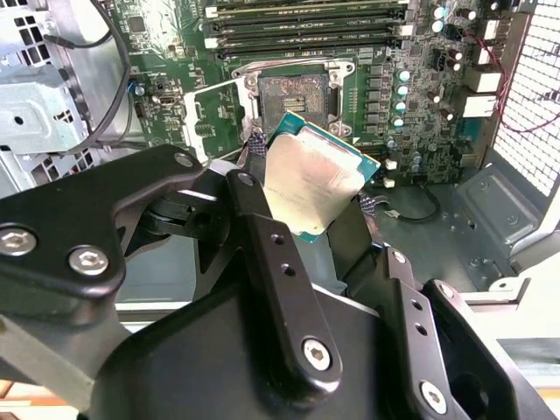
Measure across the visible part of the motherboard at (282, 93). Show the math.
Real span ~ 30.2 cm
Endpoints: (131, 93), (495, 93)
Apparent span = 495 - 131 = 364 px
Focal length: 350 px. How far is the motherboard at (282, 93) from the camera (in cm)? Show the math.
Distance = focal length * real span / apparent span = 350 * 30.2 / 364 = 29.0 cm
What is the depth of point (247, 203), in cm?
9.9
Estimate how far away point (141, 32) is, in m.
0.28
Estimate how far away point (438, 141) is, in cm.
32.3
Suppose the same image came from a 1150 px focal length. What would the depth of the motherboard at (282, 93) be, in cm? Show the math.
Distance = focal length * real span / apparent span = 1150 * 30.2 / 364 = 95.4 cm
